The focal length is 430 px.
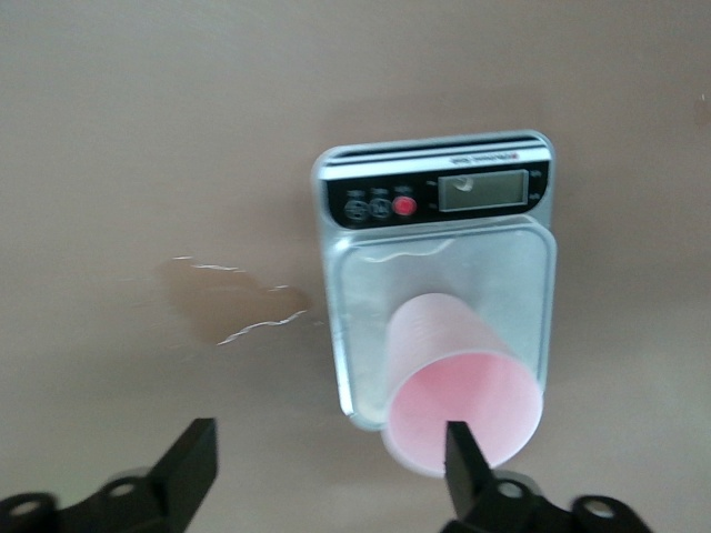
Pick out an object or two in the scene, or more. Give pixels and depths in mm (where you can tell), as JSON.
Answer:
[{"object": "small kitchen scale", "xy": [436, 277], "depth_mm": 277}, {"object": "pink cup", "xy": [461, 390]}]

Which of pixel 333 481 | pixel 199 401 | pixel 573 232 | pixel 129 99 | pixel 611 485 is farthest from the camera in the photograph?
pixel 611 485

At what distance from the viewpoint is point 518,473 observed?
400 millimetres

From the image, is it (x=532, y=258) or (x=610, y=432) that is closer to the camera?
(x=532, y=258)

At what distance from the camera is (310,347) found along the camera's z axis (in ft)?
1.080

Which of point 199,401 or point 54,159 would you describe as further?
point 199,401

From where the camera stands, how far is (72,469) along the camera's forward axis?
1.173 ft

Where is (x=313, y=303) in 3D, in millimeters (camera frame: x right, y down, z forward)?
(-33, 24, 315)

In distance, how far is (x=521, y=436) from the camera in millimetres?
219

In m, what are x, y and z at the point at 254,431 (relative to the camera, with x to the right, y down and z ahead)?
(-0.087, 0.133, 0.357)

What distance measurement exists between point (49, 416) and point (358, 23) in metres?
0.365

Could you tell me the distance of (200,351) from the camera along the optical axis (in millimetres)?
323

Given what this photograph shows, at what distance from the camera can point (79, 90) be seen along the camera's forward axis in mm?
249

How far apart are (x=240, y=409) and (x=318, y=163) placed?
0.206m

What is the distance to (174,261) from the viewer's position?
11.58 inches

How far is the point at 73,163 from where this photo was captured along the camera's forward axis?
0.866 feet

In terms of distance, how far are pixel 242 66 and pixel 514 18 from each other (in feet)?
0.533

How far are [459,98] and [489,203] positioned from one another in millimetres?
68
